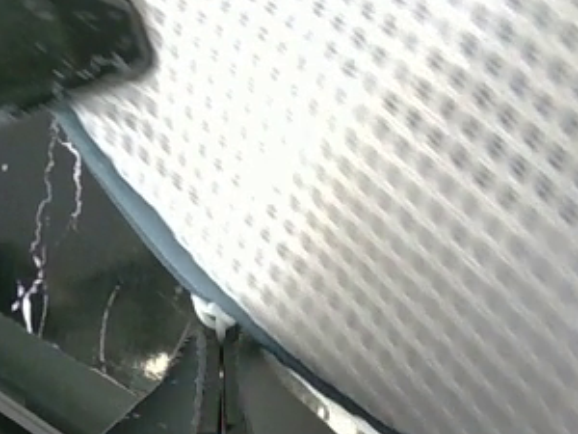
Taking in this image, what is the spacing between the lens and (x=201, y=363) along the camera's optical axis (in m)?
0.116

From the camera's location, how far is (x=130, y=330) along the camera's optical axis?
9.36 inches

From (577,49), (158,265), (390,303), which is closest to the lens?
(577,49)

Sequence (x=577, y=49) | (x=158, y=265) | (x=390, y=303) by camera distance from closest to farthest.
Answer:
(x=577, y=49), (x=390, y=303), (x=158, y=265)

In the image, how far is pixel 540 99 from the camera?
0.318 ft

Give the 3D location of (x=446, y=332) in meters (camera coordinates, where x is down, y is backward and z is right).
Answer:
(0.017, -0.111, 0.023)

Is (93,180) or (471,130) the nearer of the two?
(471,130)

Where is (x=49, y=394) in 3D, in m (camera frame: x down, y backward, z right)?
(0.064, -0.265, -0.087)

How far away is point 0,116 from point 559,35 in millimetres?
83

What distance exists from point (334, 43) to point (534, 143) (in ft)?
0.101

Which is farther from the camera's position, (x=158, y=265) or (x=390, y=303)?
(x=158, y=265)

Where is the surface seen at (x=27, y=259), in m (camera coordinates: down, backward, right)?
(0.015, -0.259, -0.092)

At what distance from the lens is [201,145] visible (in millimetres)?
125

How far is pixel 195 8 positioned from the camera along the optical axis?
0.118 m

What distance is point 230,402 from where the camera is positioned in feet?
0.330

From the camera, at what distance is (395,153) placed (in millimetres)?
108

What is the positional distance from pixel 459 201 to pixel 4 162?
20.1cm

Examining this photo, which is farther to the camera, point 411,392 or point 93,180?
point 93,180

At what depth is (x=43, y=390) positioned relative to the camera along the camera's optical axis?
0.267 metres

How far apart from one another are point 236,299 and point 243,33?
0.144 feet

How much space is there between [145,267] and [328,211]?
12.9cm

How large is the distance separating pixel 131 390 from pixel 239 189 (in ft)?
0.449

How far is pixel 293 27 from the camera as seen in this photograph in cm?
11.1
